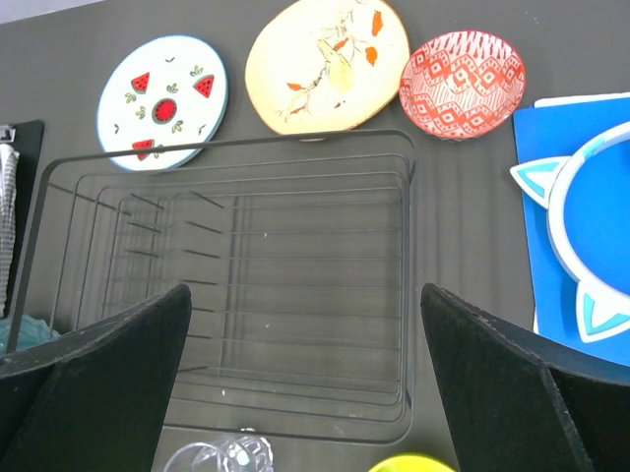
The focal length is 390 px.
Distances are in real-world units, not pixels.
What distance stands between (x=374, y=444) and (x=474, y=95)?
380 mm

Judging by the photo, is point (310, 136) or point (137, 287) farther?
point (137, 287)

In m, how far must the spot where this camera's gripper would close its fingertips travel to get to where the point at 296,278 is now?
0.292

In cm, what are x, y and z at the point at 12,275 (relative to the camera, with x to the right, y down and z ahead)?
(-44.0, 5.3, 55.5)

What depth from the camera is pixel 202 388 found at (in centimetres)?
44.3

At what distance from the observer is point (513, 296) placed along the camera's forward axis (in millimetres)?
376

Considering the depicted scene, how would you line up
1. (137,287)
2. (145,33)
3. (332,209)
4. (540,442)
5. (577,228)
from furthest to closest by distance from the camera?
(145,33) > (137,287) > (332,209) > (577,228) > (540,442)

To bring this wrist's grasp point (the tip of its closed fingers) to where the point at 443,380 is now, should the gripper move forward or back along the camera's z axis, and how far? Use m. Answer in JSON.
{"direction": "back", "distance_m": 0.023}

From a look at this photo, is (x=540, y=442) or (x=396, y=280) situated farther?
(x=396, y=280)

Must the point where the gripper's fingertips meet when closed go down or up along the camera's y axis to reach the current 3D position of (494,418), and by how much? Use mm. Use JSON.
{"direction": "down", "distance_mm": 23}

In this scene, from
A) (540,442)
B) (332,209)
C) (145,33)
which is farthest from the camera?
(145,33)

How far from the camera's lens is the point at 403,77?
0.393 meters

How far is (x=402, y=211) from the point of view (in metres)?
0.422

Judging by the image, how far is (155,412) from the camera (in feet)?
0.378

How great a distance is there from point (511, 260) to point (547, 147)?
0.122 m

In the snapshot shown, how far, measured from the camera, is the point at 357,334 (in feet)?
1.341

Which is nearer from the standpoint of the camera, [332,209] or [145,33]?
[332,209]

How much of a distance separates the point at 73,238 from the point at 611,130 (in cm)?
64.8

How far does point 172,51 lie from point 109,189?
0.216 meters

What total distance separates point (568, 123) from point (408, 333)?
0.891 ft

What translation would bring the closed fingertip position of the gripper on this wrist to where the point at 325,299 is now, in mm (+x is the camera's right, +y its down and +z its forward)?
(15, 46, 277)

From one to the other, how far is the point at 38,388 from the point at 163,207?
1.551ft

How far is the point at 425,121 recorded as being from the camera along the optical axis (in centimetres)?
41.9

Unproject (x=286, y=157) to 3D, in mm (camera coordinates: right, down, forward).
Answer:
(-34, -100, 475)

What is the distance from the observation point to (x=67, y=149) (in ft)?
1.896

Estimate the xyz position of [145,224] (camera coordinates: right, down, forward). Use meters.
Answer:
(-0.226, -0.019, 0.511)

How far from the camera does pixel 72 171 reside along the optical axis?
0.567 meters
